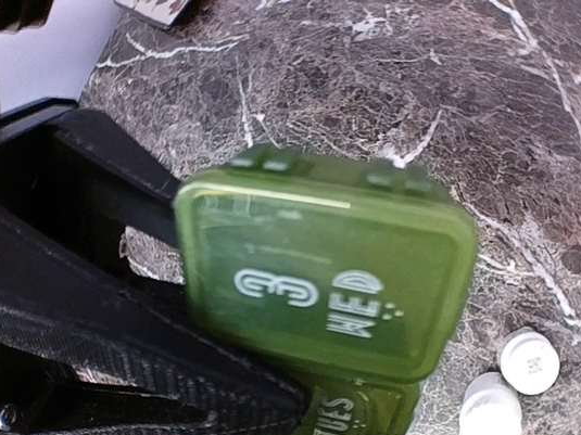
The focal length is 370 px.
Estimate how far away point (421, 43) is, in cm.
22.3
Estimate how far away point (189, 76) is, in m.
0.33
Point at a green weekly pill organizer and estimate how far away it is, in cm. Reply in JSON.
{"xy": [325, 282], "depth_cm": 4.8}
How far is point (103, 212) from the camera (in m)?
0.08
